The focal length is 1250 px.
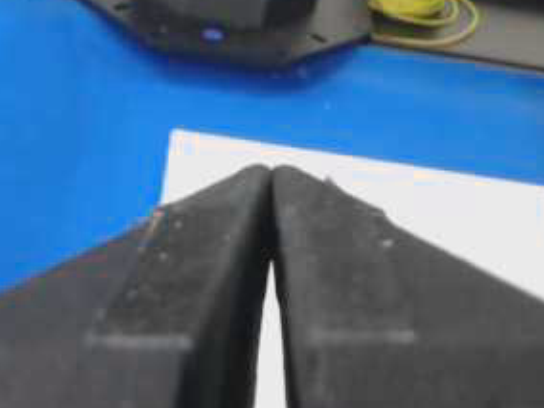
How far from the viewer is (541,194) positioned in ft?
2.135

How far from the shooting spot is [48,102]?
663 mm

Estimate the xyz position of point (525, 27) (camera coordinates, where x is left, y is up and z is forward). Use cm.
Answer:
(-17.6, 12.2, 85.9)

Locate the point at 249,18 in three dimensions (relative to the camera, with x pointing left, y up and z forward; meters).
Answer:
(0.012, 0.105, 0.697)

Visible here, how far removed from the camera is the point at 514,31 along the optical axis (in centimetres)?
85.1

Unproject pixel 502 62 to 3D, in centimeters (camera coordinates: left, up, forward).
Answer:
(-14.5, 8.9, 77.9)

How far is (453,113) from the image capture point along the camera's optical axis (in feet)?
2.334

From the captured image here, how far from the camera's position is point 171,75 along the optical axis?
70.3 centimetres

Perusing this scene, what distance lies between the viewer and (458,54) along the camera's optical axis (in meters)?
0.788

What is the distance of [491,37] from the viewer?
0.840 meters

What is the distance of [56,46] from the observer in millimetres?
715

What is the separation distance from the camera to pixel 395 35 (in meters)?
0.810
